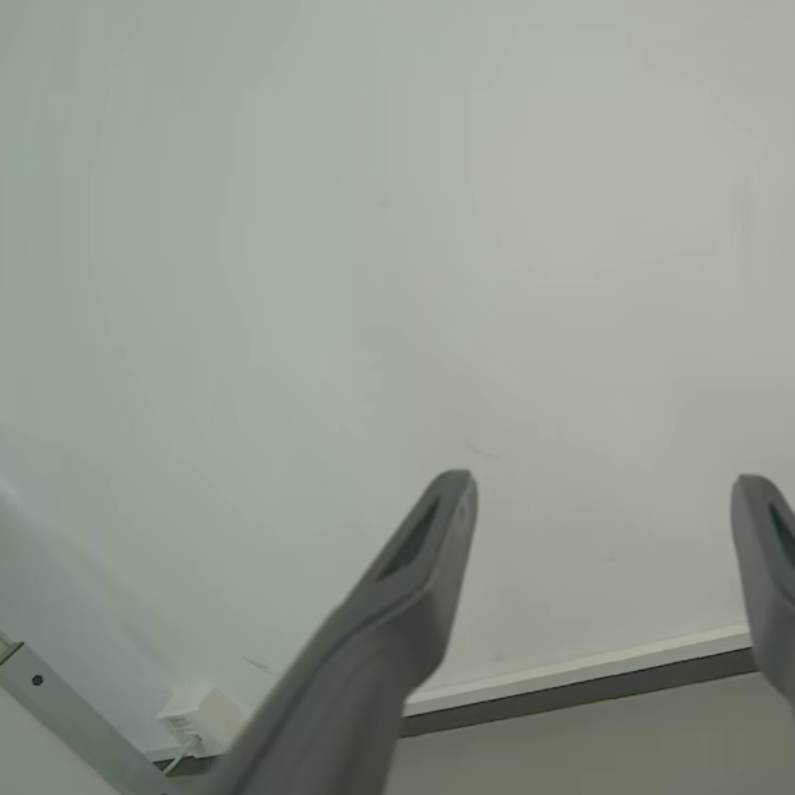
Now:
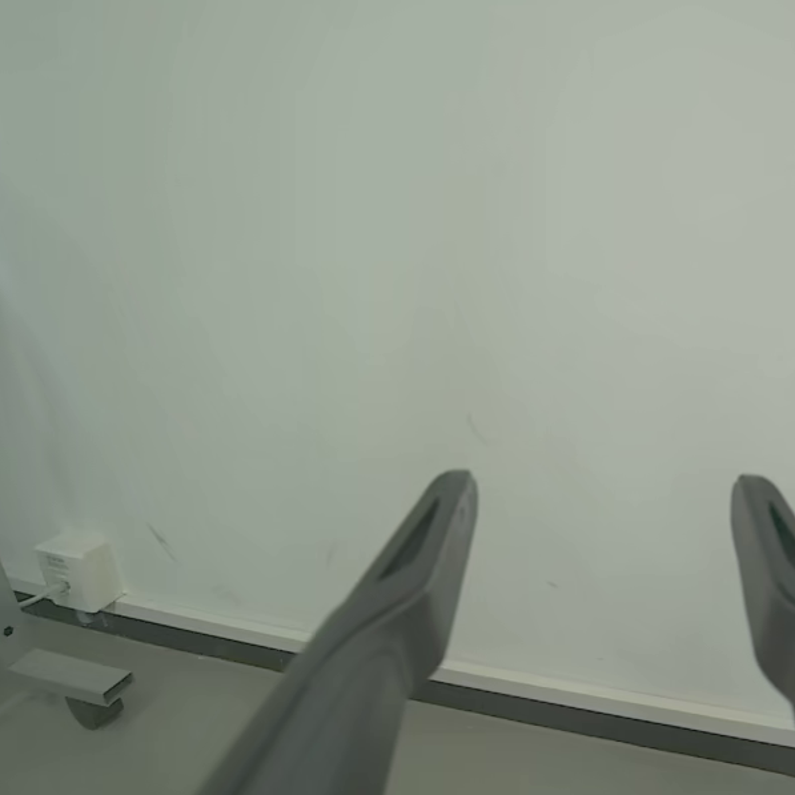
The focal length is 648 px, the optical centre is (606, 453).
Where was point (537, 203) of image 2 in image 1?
[428, 216]
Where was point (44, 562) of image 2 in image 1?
[170, 726]
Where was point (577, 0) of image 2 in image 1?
[374, 8]
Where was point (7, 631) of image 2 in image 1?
out of view
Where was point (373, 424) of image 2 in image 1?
[383, 484]
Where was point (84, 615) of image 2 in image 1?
[223, 757]
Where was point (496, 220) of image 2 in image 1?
[400, 250]
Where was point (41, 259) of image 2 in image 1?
[37, 465]
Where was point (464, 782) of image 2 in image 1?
[607, 768]
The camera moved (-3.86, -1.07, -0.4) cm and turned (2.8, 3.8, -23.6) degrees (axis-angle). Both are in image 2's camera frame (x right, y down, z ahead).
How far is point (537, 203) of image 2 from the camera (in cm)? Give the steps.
Same point in image 1: (428, 216)
Lens distortion: small
Without the rotation = (428, 216) rotated by (-2.8, -3.8, 23.6) degrees = (490, 188)
Disparity in x = 490 - 537 = -47 px
Pixels from centre = 490 - 606 = -116 px
Depth = (focal length * move right - pixels from centre * move ahead) / disparity = (648 * (-3.86) - (-116) * (-0.4)) / (-47) = (-2501.28 - 46.4) / (-47) = -2547.68 / (-47) = 54.2 cm
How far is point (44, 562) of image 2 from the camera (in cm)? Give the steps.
Same point in image 1: (170, 726)
Lens distortion: too large to triangulate
Estimated depth ~ 86.0 cm
